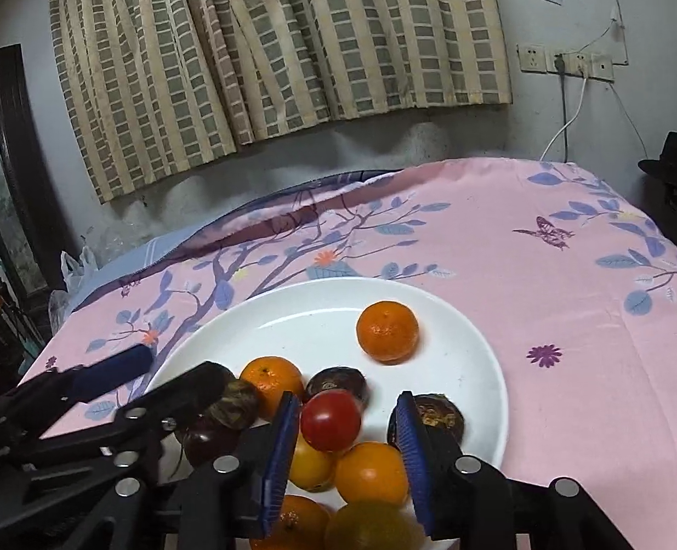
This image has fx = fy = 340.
what depth is the checked curtain located at column 281, row 36 at
A rough figure will do.
Answer: About 71 centimetres from the camera.
Can you tell how far the greenish fruit located at column 373, row 539 is from the camera? A rough figure will do.
Answer: Approximately 10 centimetres.
Is the big orange located at column 292, row 535 at less than 5 centimetres from the camera?
Answer: No
How far is the red tomato located at column 331, row 421 from where the picture was taken? A rough figure will do.
Answer: Maybe 13 centimetres.
camera to the pink flowered cloth located at column 593, row 338 distance pls
A rough figure will do.
Answer: Estimated at 20 centimetres.
The spot at column 580, row 426 — depth? A rough figure will do.
Answer: 15 centimetres.
Which object lies further away from the lens, the spot at column 183, row 239 or the spot at column 205, row 165?
Answer: The spot at column 205, row 165 lies farther out.
